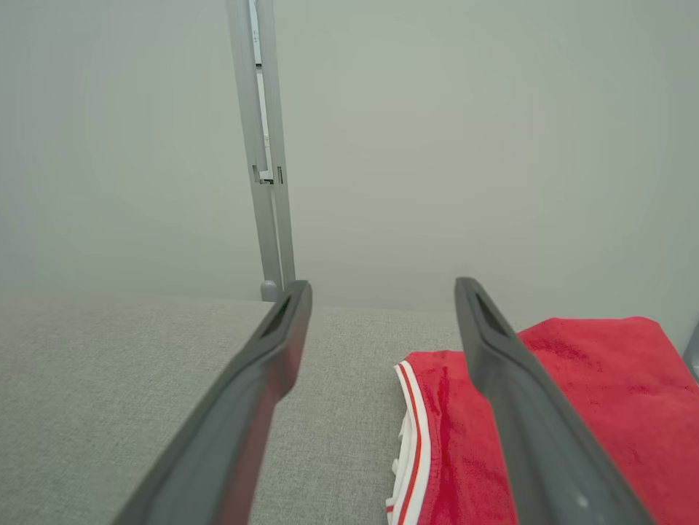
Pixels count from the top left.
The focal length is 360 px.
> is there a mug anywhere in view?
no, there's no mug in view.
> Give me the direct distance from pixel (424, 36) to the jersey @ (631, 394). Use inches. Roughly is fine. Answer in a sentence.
distance from pixel (424, 36) to the jersey @ (631, 394) is roughly 25 inches
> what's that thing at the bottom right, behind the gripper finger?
it looks like a piece of fabric, maybe a garment, with a striped edge.
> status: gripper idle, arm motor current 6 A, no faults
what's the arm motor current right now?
the arm motor current is 6 A.
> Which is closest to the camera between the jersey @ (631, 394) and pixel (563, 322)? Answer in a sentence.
Checking the jersey @ (631, 394) against pixel (563, 322), the one with less depth is the jersey @ (631, 394).
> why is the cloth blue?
it's actually red.
